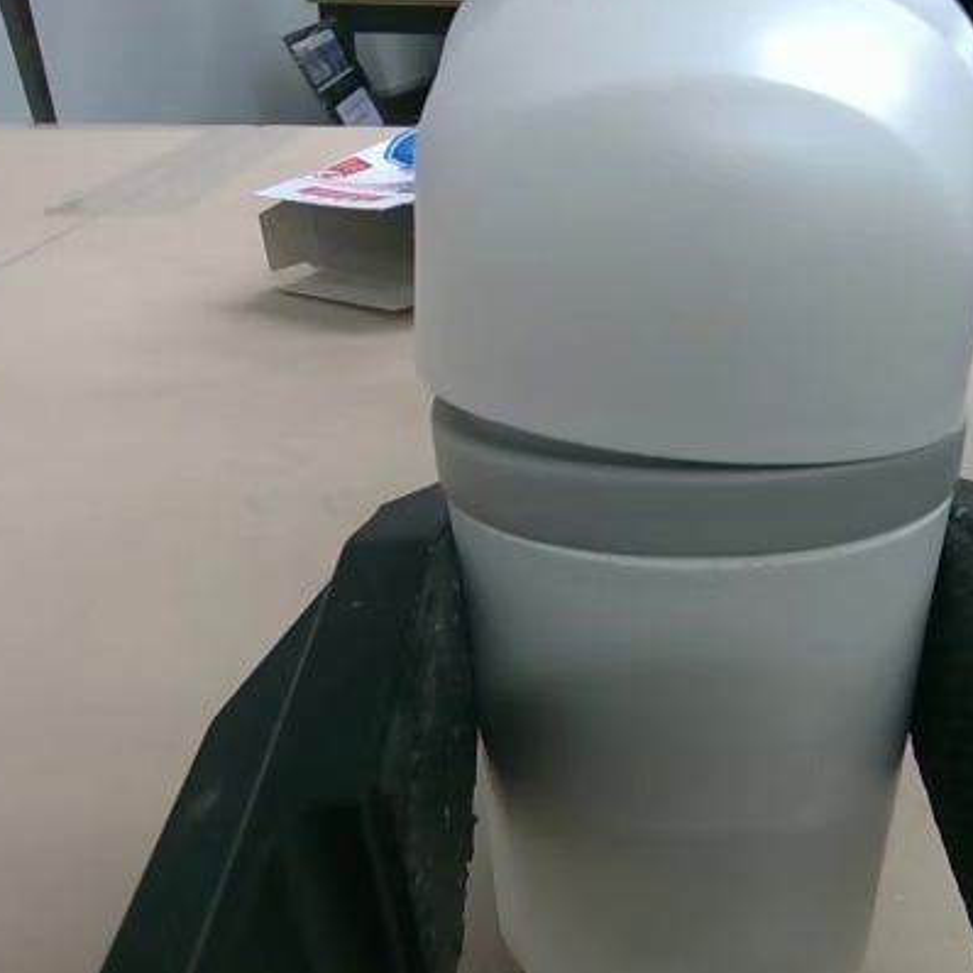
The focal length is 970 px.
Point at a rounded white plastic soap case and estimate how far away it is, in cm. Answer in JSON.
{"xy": [707, 294], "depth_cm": 6.2}
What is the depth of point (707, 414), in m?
0.064
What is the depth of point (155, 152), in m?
0.519
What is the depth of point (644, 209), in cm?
6.2
